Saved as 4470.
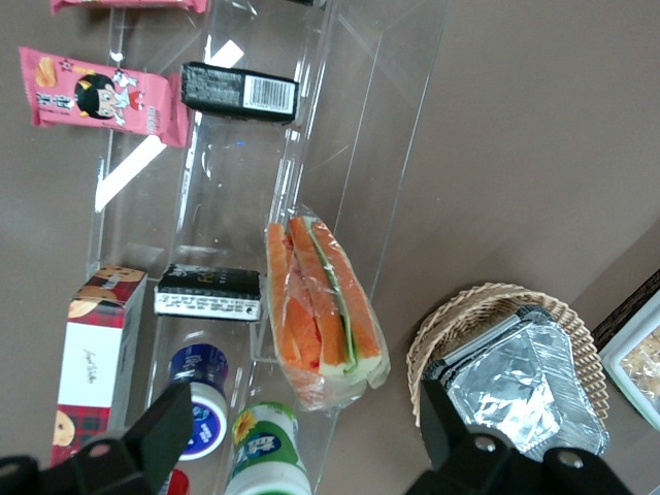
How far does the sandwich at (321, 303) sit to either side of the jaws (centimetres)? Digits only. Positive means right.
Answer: 0.2
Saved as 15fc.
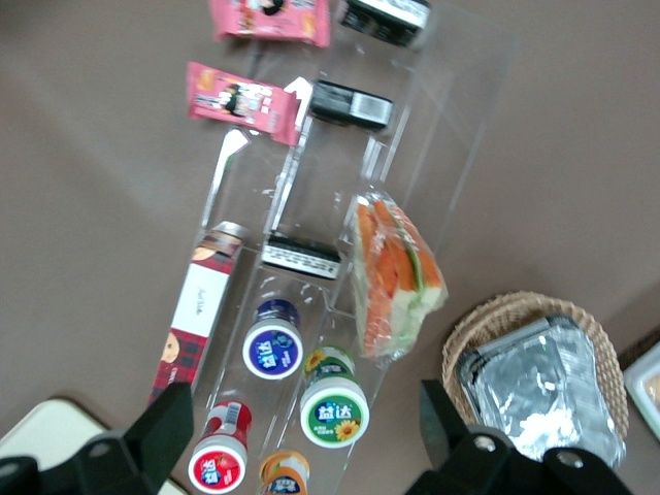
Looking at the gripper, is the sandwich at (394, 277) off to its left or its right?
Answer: right
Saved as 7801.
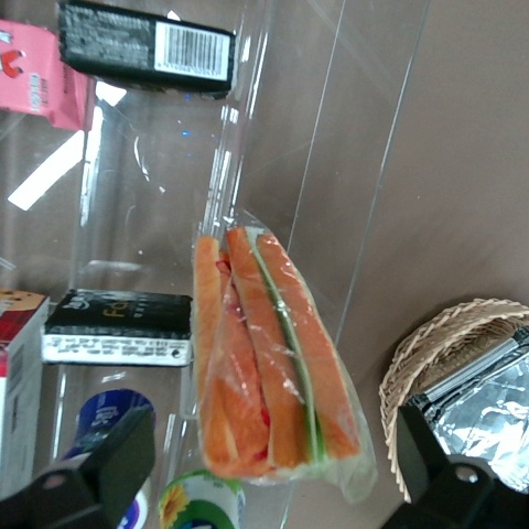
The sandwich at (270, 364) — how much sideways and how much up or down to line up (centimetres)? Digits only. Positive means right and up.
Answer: [-0.3, 1.8]
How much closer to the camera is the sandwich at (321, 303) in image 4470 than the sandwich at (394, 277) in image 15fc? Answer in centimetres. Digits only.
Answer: 6.8
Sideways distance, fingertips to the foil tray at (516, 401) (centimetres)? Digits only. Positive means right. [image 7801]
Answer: 21.9
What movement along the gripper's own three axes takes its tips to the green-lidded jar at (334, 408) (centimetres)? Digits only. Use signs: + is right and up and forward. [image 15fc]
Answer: [0.9, -9.4, 14.8]
